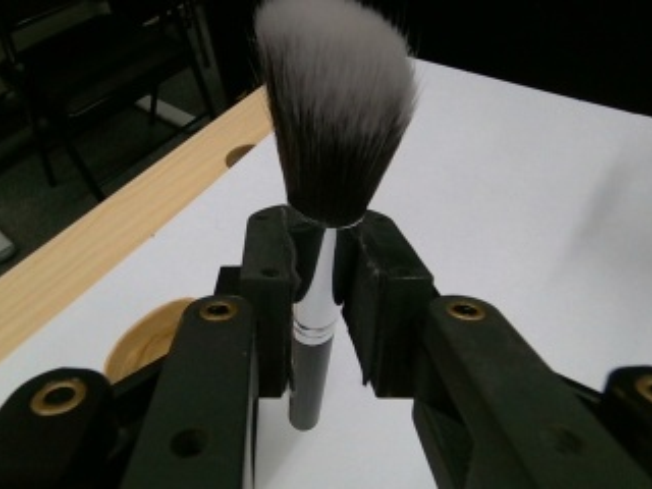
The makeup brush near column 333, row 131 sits 8 cm from the camera.
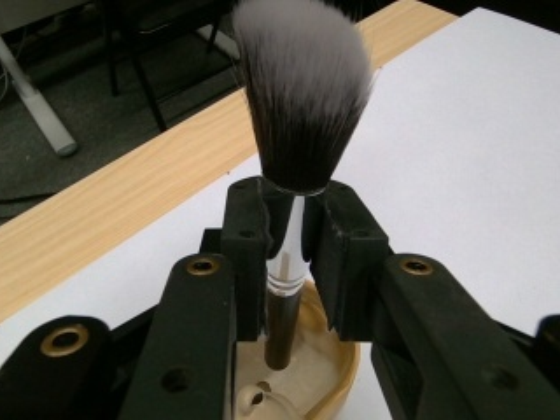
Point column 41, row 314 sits 25 cm from the camera.
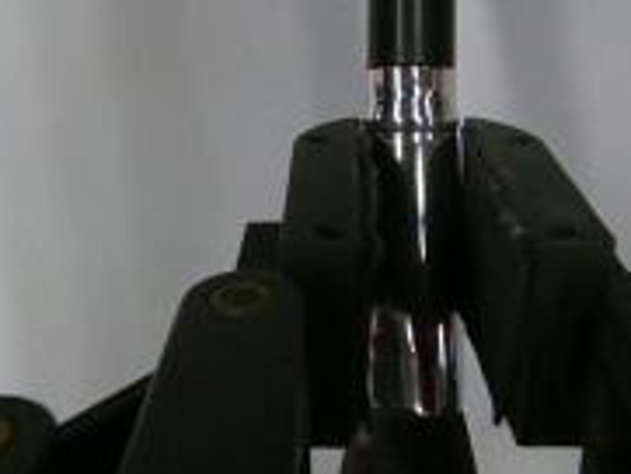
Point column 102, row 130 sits 16 cm from the camera.
